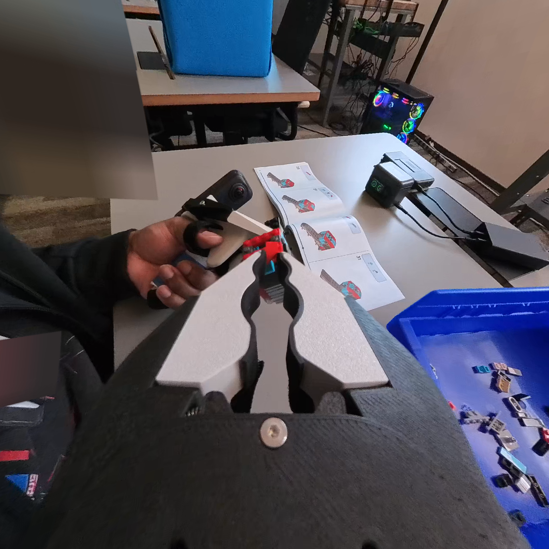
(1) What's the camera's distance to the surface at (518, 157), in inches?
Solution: 76.4
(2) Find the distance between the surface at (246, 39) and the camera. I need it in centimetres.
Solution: 89.1
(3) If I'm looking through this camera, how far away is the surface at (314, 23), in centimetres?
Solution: 104.2
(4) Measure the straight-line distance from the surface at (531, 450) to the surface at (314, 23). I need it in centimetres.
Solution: 154.9
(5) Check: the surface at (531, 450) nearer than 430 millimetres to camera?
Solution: Yes
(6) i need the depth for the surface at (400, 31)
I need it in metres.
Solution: 2.026
